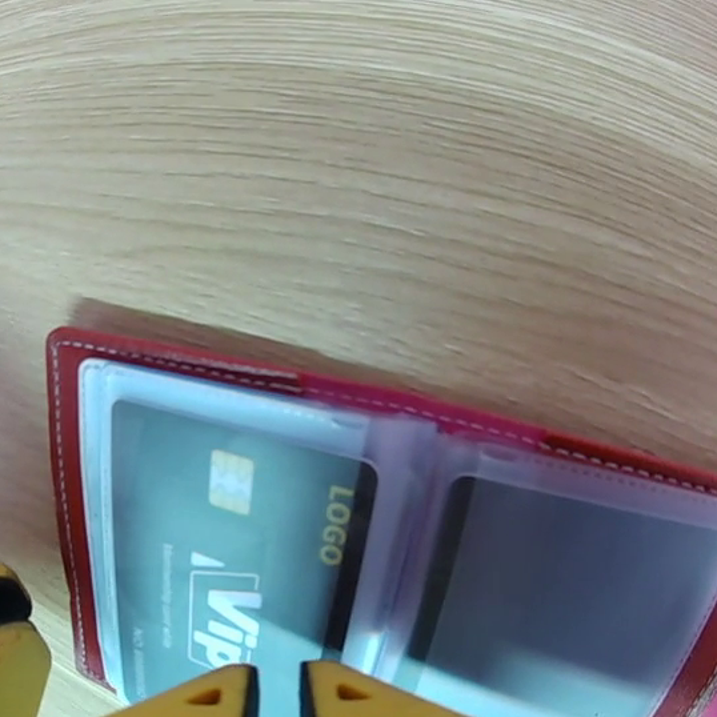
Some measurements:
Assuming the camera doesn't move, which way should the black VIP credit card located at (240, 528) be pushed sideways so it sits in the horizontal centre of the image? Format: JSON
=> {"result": "right"}
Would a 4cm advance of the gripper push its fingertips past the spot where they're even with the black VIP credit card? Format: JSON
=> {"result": true}
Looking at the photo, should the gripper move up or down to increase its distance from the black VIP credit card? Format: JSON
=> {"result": "down"}
